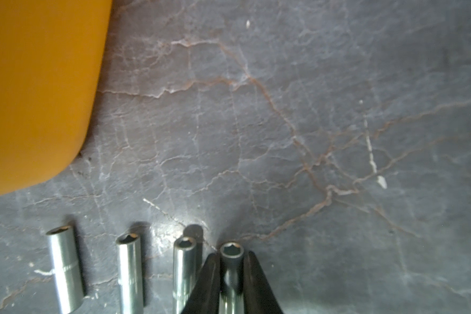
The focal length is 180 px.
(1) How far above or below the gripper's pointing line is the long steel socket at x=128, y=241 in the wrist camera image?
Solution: up 0.3 inches
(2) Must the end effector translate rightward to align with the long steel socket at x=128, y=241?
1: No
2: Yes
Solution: 1
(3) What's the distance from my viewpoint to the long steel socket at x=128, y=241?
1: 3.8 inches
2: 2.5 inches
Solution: 1
